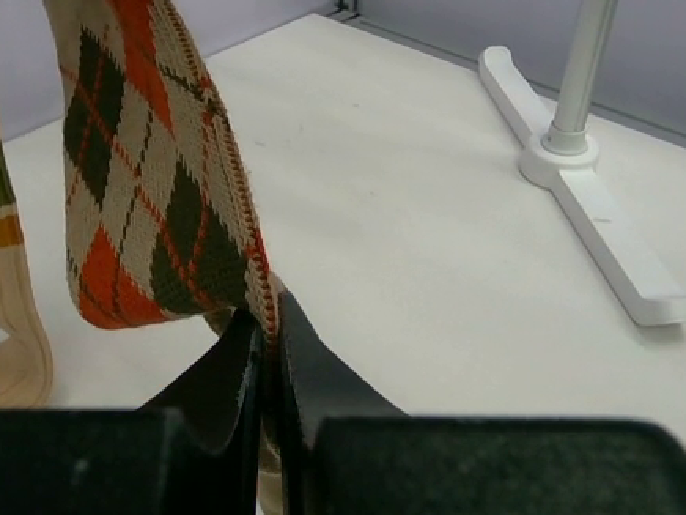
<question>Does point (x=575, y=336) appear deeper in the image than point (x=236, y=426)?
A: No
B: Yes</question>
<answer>B</answer>
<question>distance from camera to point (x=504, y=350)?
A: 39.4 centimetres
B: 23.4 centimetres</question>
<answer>A</answer>
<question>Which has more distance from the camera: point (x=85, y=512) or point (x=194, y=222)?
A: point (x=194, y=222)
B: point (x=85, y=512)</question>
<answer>A</answer>
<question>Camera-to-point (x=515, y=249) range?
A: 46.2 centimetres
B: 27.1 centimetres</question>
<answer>A</answer>
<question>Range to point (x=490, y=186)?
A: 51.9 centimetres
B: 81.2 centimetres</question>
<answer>A</answer>
